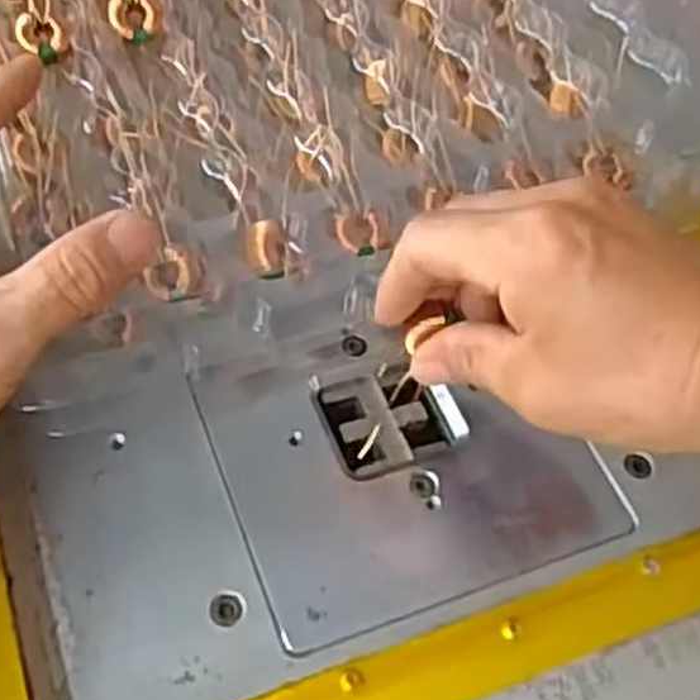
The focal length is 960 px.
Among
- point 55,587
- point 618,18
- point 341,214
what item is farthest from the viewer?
point 618,18

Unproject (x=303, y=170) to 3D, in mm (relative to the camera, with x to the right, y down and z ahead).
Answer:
(-18, -70, 370)

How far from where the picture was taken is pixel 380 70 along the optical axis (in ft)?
1.31

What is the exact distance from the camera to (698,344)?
0.908ft

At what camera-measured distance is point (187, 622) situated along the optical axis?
328mm

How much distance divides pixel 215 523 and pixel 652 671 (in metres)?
0.15

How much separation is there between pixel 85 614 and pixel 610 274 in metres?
0.20

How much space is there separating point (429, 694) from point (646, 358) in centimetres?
12.4

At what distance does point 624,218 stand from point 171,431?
7.08 inches

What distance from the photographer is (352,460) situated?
377 mm

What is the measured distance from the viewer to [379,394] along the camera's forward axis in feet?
1.29

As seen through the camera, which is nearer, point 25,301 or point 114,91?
point 25,301

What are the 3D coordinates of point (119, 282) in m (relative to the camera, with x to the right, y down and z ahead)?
(-0.073, -0.021, 0.299)

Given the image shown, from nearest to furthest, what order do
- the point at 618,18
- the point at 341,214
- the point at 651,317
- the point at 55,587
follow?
the point at 651,317
the point at 55,587
the point at 341,214
the point at 618,18

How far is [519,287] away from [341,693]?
136 millimetres

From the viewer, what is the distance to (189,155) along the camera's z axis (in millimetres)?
369

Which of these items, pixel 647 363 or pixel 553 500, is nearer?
pixel 647 363

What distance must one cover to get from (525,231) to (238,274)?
12.2cm

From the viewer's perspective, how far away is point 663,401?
0.928 ft

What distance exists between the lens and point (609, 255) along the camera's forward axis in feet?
0.92

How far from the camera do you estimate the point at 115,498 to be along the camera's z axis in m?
0.35

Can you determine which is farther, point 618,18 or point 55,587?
point 618,18

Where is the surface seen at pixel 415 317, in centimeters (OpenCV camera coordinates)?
(2.3, -1.2, 34.8)
